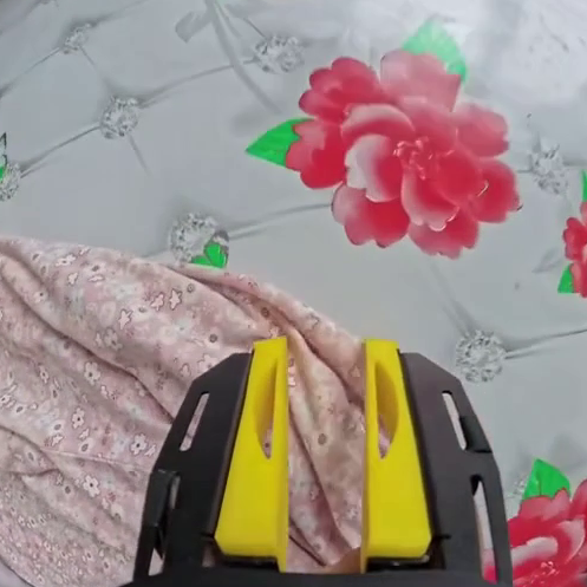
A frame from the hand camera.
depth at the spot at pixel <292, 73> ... 8.9in
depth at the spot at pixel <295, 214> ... 8.9in
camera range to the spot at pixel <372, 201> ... 8.7in
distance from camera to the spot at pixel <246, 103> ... 9.0in
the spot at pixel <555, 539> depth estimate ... 8.1in
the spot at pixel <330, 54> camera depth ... 8.8in
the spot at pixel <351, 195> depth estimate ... 8.8in
